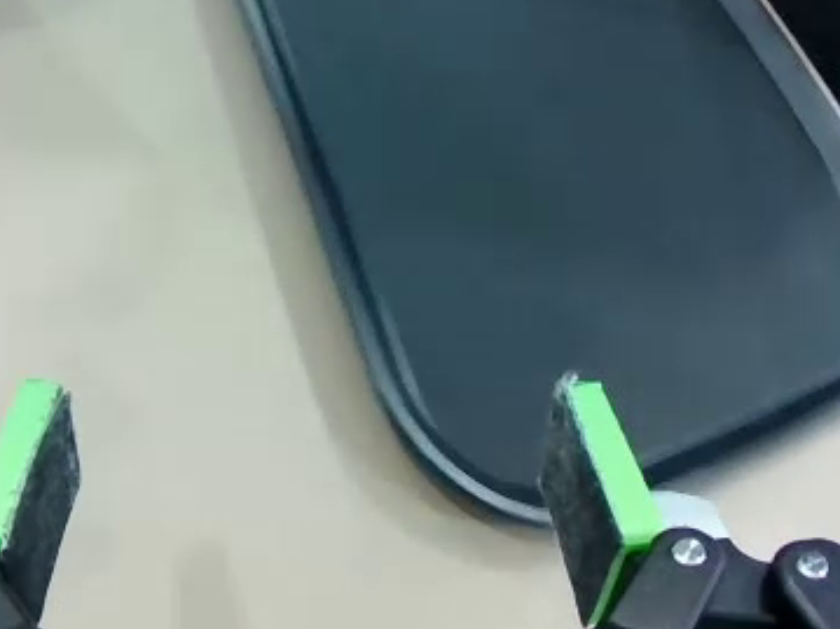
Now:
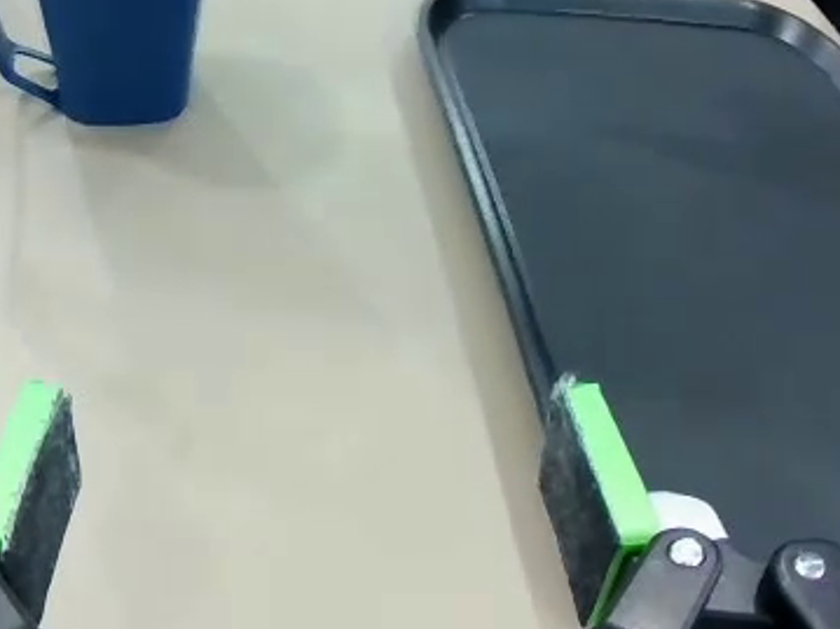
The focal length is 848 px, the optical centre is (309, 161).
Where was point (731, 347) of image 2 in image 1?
[526, 166]
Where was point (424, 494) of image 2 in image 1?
[212, 339]
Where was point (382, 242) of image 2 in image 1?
[154, 74]
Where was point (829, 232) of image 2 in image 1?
[630, 46]
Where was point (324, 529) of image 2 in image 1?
[112, 385]
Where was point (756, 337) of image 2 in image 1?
[554, 156]
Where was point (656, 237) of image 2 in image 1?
[444, 53]
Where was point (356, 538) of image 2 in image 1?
[146, 392]
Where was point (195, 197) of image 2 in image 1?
out of view
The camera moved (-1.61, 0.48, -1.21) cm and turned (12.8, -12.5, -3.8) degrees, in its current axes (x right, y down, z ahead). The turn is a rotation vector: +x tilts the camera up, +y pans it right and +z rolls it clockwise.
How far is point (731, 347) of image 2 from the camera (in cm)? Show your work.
Match in image 1: (526, 166)
Lens distortion: too large to triangulate
Estimated depth ≈ 28.0 cm
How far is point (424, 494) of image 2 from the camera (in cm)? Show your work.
Match in image 1: (212, 339)
Lens distortion: too large to triangulate
Estimated depth ≈ 23.5 cm
